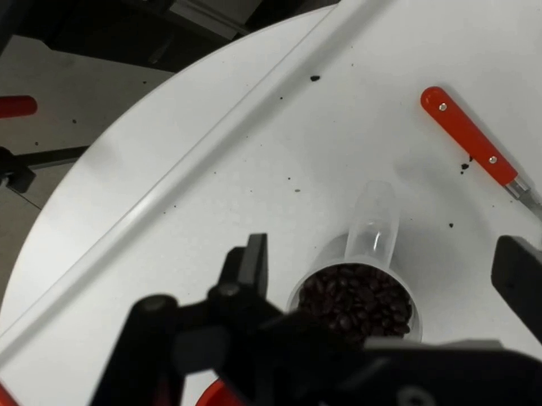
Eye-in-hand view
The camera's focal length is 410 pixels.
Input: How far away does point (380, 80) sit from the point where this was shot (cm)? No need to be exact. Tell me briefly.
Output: Point (380, 80) sits about 29 centimeters away.
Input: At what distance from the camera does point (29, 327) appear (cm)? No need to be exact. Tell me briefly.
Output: Around 40 centimeters.
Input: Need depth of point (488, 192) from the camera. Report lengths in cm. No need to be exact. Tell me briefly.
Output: It's about 29 centimeters away.
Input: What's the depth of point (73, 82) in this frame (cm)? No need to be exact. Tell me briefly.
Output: About 114 centimeters from the camera.
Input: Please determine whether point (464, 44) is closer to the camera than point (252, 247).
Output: no
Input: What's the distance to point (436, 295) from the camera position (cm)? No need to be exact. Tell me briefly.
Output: The depth is 32 centimeters.
